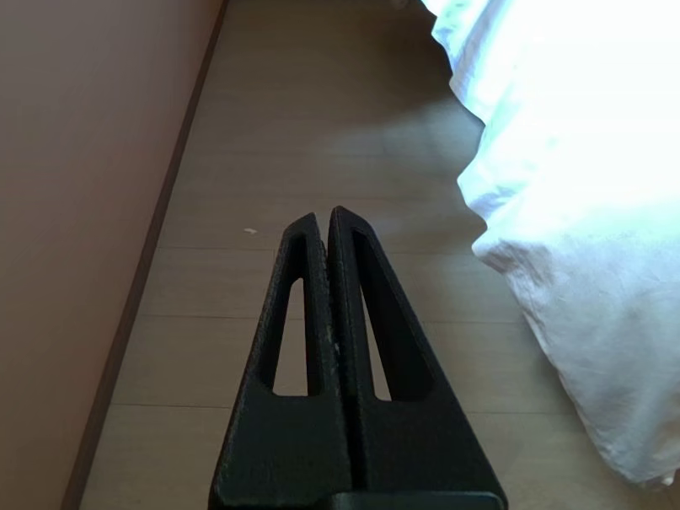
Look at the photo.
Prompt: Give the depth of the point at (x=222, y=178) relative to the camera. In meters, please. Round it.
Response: 1.41 meters

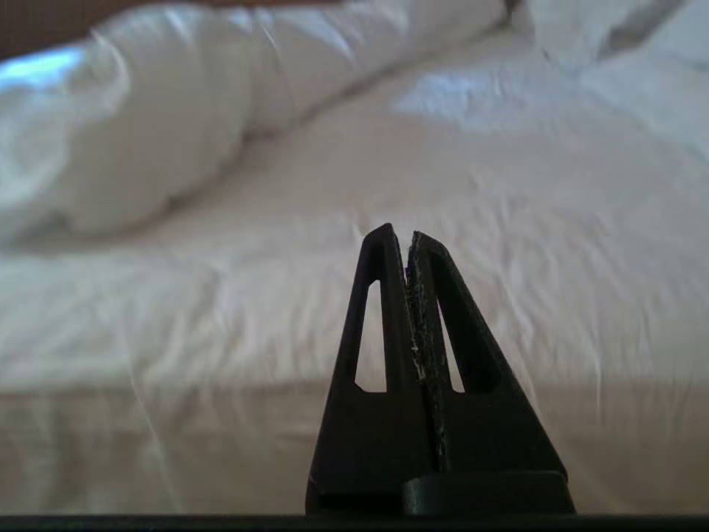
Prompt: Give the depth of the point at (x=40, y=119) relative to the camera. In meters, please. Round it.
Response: 0.56 meters

